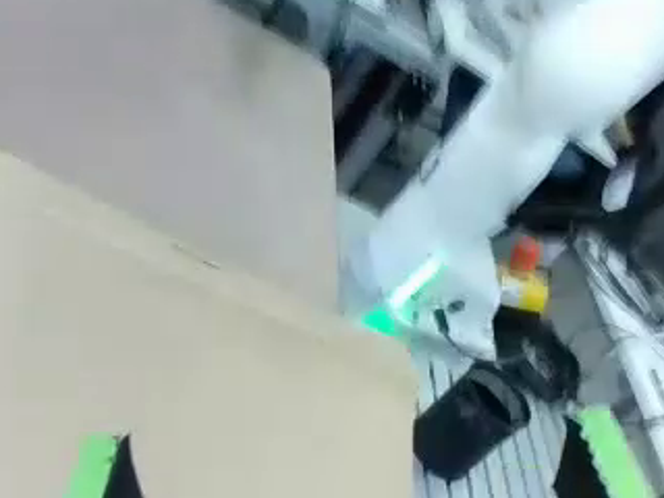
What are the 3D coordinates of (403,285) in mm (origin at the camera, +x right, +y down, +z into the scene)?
(83, 42, 870)

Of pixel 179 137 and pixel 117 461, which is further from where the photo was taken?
pixel 179 137

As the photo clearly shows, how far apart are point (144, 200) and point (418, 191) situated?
397mm

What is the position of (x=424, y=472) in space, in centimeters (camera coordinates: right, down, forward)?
(9.6, 22.9, 74.8)

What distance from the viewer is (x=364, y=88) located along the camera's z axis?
2.120 meters

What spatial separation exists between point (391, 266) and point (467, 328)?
4.85 inches

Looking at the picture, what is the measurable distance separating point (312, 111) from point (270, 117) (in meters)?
0.082

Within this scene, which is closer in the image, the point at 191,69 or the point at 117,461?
the point at 117,461

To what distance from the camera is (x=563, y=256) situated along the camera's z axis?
1.166m

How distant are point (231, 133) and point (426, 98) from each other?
1371mm

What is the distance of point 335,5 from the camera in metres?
1.779

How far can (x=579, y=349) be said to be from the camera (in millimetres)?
1083

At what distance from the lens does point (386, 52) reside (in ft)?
6.168

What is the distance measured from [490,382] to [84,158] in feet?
1.496

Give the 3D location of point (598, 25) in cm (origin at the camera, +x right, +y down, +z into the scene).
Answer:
(25.9, -21.5, 67.7)

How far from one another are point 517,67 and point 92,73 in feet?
1.390

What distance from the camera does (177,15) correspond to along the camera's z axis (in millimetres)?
794

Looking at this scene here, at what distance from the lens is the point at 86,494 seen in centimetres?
11.7

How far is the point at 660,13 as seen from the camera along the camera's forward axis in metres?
0.644

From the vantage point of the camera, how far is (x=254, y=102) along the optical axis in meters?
0.746
